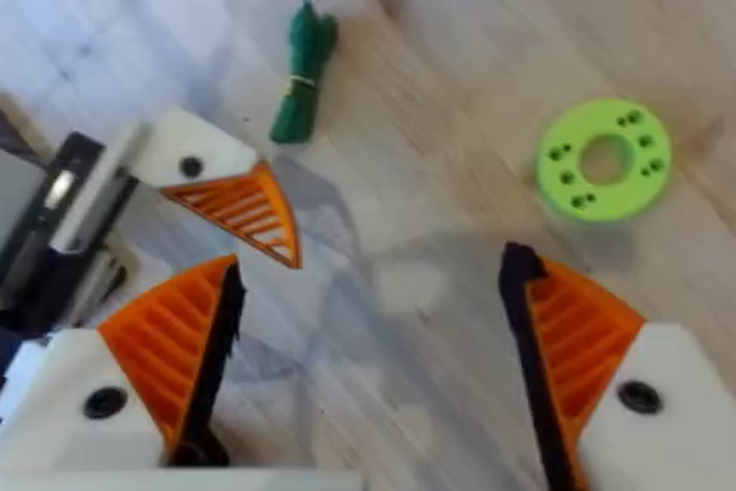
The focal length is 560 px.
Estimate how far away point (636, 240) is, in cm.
41.2
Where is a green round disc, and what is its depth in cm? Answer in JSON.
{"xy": [619, 119], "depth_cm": 39.3}
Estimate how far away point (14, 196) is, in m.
0.25
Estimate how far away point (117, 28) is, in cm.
45.1
